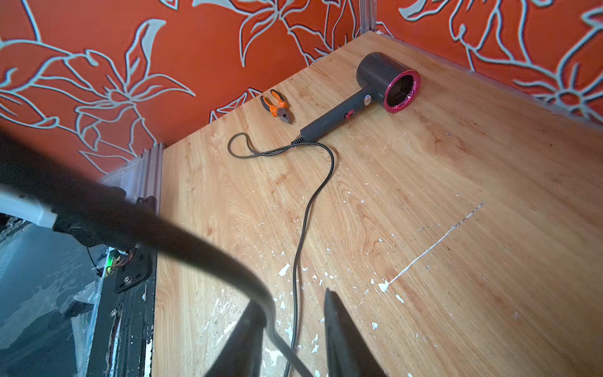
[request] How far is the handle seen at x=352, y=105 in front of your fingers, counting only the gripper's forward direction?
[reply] 38 cm
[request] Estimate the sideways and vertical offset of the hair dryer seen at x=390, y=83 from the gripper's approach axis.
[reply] right by 17 cm, up by 7 cm
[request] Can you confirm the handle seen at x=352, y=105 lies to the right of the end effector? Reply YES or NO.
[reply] YES
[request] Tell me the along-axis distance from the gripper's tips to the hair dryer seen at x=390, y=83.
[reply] 35 cm
